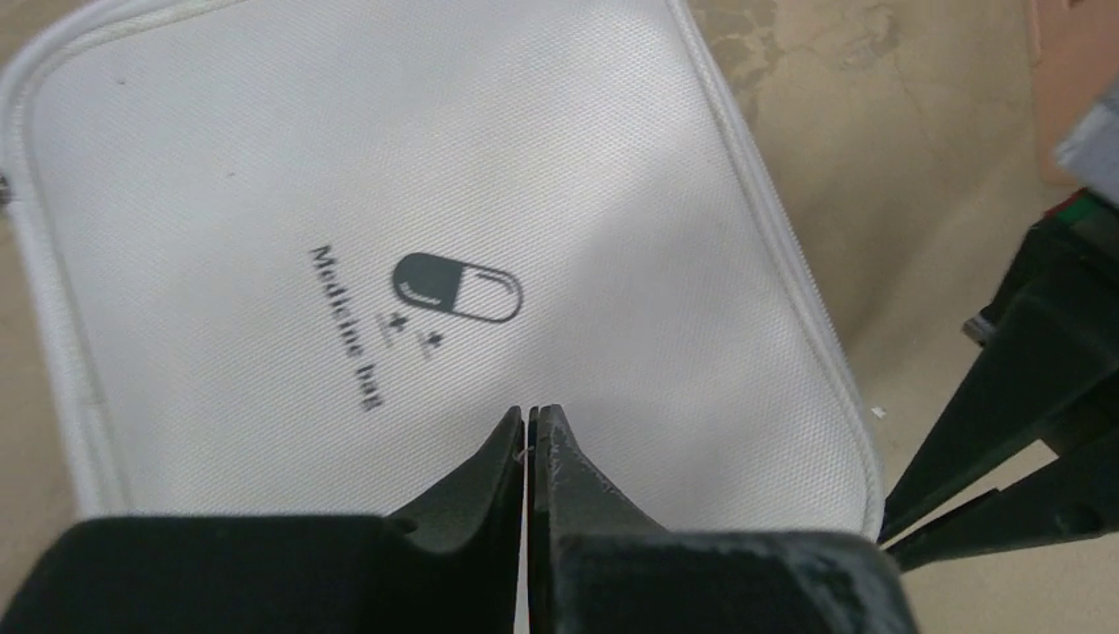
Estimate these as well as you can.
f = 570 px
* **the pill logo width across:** 0.015 m
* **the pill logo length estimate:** 0.036 m
